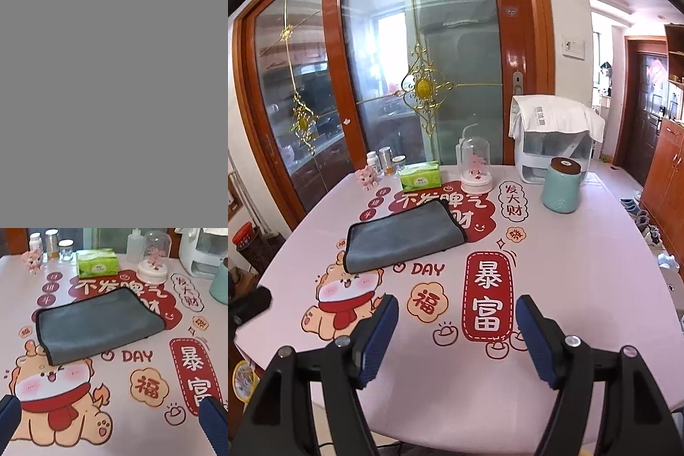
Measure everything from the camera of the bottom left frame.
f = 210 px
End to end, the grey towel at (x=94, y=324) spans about 29.1 centimetres.
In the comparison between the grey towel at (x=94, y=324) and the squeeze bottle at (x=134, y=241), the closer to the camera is the grey towel.
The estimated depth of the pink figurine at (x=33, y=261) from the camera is 67.0 centimetres.
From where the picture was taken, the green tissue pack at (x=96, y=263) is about 65.3 centimetres away.
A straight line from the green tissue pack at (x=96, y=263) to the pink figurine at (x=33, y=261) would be 22.4 centimetres long.
